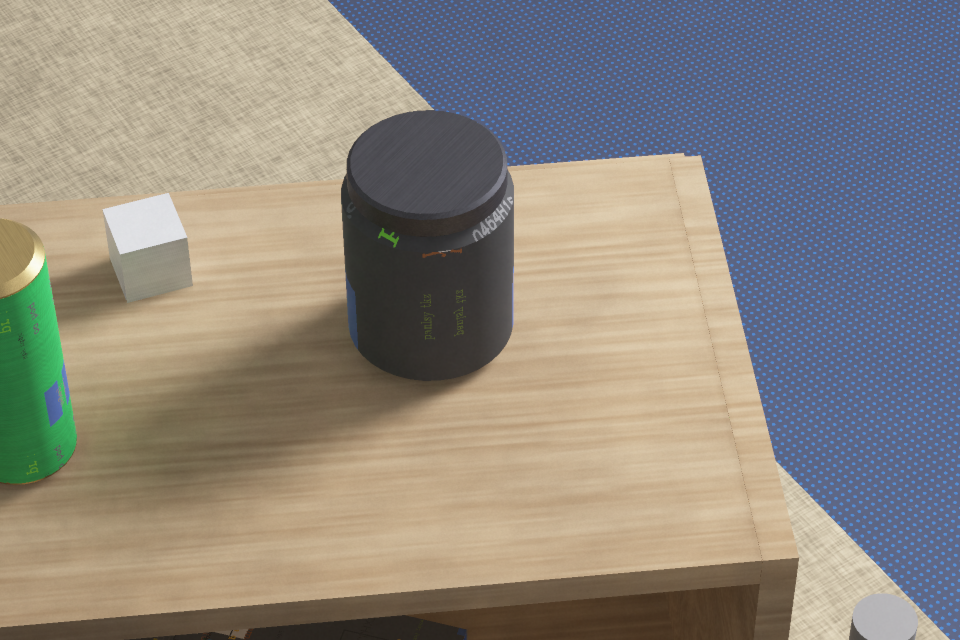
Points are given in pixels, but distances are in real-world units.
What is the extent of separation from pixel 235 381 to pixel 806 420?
156.6cm

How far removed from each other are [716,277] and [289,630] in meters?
0.355

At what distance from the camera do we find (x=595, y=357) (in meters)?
1.315

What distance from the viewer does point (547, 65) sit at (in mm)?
3202

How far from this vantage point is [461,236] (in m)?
1.235

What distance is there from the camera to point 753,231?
2998 mm

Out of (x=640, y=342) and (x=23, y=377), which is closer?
(x=23, y=377)

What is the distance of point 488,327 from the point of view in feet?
4.219

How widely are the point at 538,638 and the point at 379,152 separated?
0.412m

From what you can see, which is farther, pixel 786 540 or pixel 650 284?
pixel 650 284

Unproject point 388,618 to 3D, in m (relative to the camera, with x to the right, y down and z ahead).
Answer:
(-0.054, 0.175, 1.533)

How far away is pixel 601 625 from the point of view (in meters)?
1.558

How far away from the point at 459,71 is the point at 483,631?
1710mm

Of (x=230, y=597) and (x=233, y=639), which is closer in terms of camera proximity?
(x=230, y=597)

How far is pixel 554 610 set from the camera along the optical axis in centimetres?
156.6

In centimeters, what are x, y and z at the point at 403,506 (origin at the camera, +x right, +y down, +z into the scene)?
(-3.6, 8.9, 124.8)

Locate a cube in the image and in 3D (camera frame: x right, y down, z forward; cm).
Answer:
(148,247), at (-16.7, -3.7, 132.2)

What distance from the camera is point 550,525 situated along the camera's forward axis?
4.067 ft
